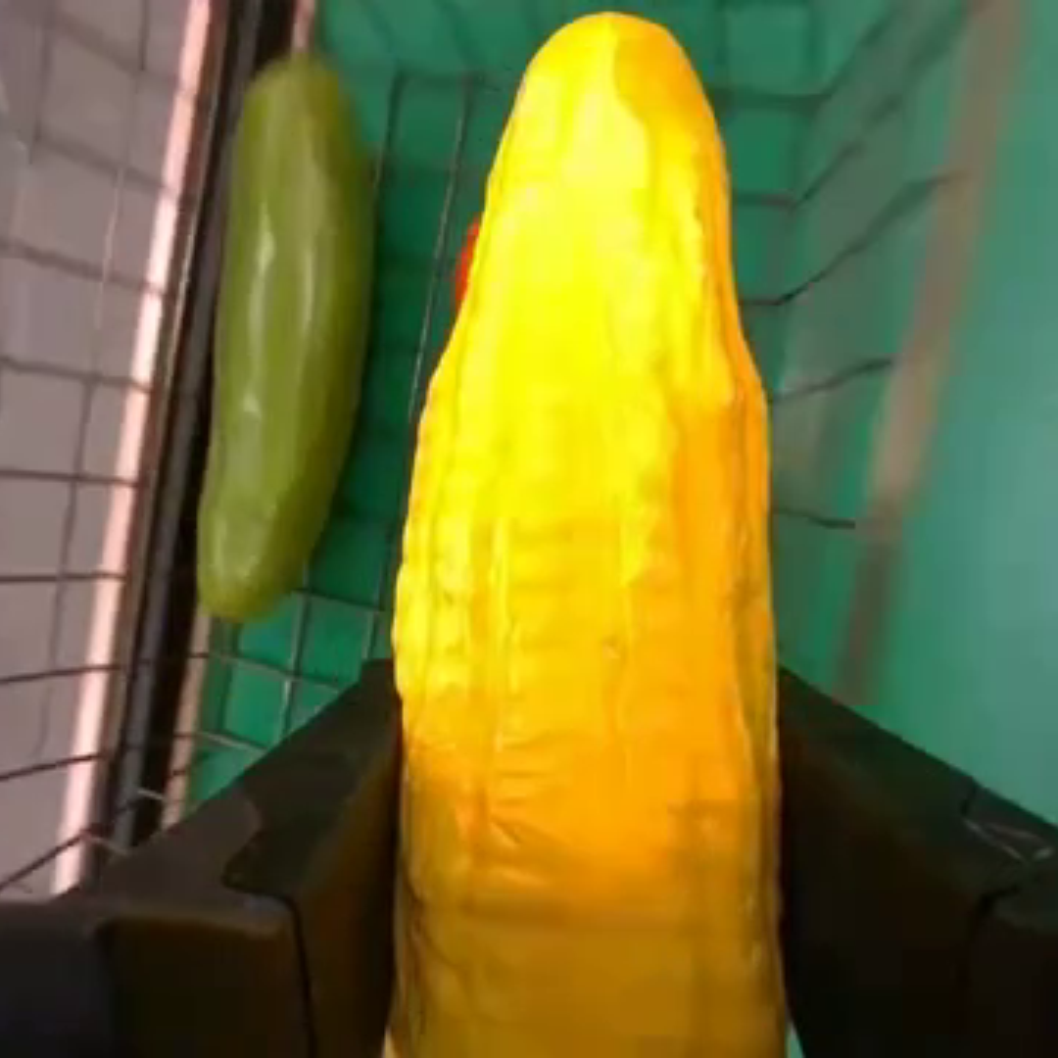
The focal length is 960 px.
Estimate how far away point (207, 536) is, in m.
0.28
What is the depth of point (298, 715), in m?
0.31
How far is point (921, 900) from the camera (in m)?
0.07
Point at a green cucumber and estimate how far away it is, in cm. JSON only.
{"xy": [274, 324], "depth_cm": 26.3}
